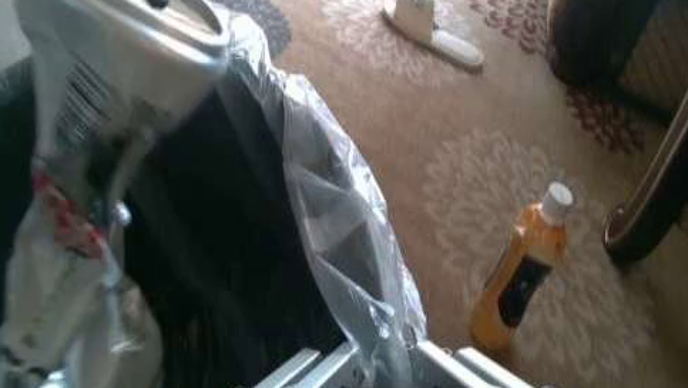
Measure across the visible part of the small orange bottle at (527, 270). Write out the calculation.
Physical size ≈ 5.9 cm
Edges: (500, 257), (544, 278)
Size in the image = √((544 − 500)² + (278 − 257)²) = 49 px
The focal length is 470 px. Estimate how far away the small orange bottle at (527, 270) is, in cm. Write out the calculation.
Distance = focal length × physical size / size in the image = 470 × 5.9 / 49 = 56.6 cm
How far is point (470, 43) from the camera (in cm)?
123.5
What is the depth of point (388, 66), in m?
1.062
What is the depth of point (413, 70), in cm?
107.8
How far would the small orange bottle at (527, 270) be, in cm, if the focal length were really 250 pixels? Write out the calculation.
Distance = focal length × physical size / size in the image = 250 × 5.9 / 49 = 30.1 cm
